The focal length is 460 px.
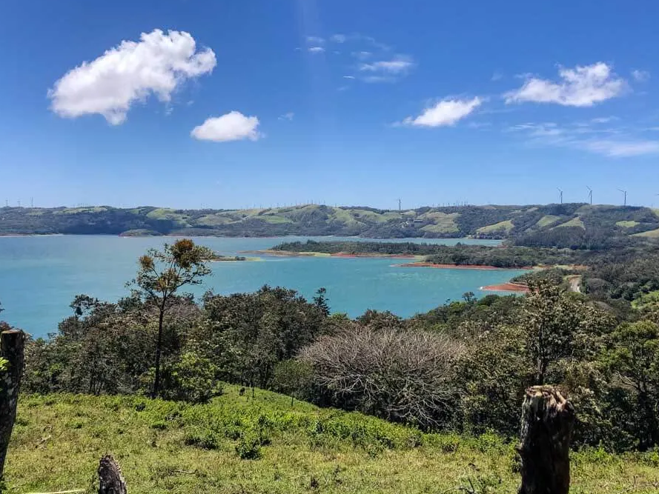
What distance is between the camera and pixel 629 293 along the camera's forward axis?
75.3 metres

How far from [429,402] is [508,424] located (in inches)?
171

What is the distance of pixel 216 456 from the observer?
10.1 m

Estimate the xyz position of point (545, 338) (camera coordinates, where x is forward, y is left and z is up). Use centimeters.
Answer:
(1227, -580, -248)

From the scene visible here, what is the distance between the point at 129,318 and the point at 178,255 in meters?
8.96

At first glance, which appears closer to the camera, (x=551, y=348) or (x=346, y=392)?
(x=551, y=348)

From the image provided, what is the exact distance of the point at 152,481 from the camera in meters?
8.23

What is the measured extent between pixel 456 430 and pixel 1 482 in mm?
15613

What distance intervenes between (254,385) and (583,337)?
22.5 metres

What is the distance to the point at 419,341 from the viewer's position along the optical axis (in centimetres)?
2020

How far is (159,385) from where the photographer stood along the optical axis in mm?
18238

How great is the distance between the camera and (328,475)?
8.84 meters

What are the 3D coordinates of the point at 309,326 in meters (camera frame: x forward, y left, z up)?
(36.89, 1.64, -6.49)

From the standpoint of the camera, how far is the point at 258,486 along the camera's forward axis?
8092 mm

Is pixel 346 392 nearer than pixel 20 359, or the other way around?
pixel 20 359

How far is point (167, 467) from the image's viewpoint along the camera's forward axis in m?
8.98

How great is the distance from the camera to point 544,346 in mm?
12276

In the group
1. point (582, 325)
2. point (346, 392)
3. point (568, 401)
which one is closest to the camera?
point (568, 401)

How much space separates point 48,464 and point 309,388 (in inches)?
632

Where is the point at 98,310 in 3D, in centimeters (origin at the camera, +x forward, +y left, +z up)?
(4165, 2130, -593)

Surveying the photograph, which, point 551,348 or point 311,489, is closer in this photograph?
point 311,489

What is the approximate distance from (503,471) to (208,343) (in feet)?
43.3

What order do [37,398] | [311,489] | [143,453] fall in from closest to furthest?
[311,489] → [143,453] → [37,398]
